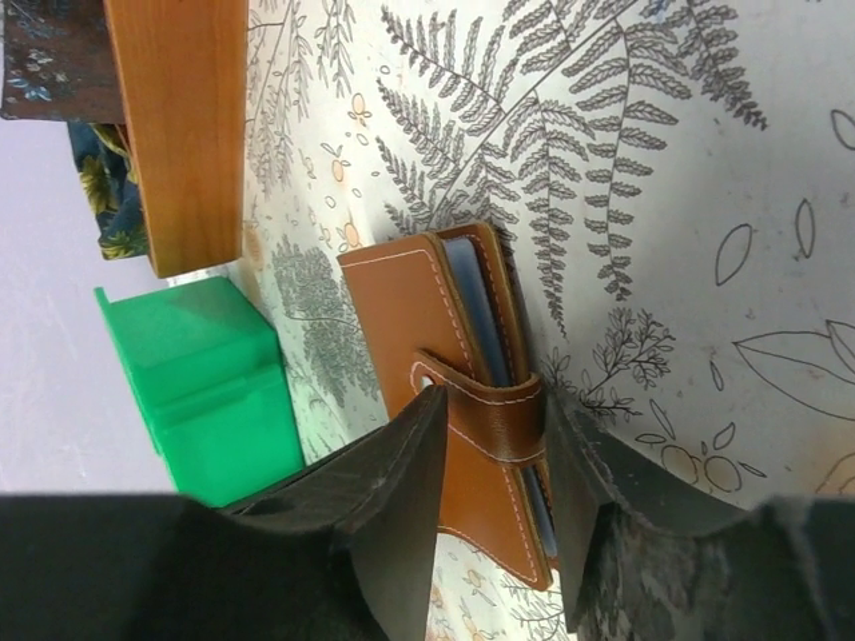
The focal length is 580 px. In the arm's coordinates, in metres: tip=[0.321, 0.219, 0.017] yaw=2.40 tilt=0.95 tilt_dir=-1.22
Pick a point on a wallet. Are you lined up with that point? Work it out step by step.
Wallet: at (429, 279)
Going straight down, the gripper lands at: (496, 398)
Gap right in the picture ≈ -0.020 m
Gap up in the picture ≈ 0.028 m
Picture right, in the arm's axes = (cos(yaw), sin(yaw)) = (cos(2.40), sin(2.40)) = (-0.737, 0.675)
Picture up, in the arm's axes = (-sin(yaw), cos(yaw)) = (-0.675, -0.737)
Move = gap right · picture right + gap up · picture up = -0.020 · (-0.737, 0.675) + 0.028 · (-0.675, -0.737) = (-0.004, -0.034) m
Target = tip + move = (0.321, 0.219) + (-0.004, -0.034) = (0.317, 0.185) m
Distance to move = √((-0.004)² + (-0.034)²) = 0.034 m
Lined up (within 0.02 m)? 0.034 ≥ 0.02, so no
